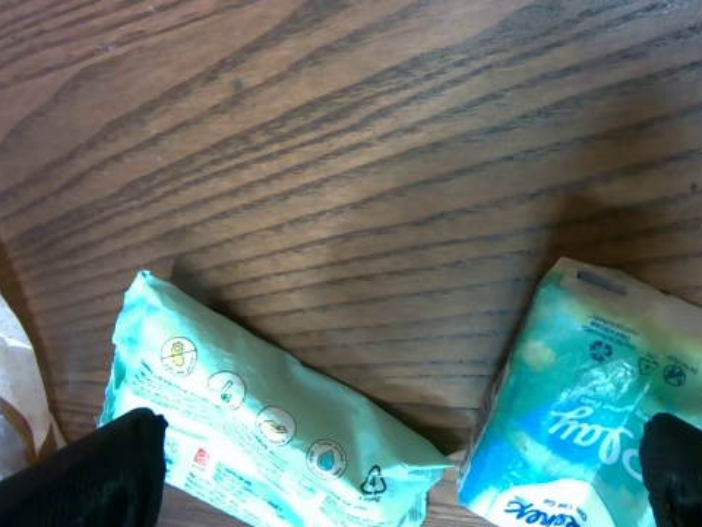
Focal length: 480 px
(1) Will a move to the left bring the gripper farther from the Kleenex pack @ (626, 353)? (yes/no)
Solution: yes
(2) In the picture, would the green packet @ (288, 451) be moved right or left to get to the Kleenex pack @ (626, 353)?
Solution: right
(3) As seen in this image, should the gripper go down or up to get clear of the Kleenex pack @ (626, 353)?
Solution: down
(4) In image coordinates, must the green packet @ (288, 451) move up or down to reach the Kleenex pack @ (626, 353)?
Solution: up
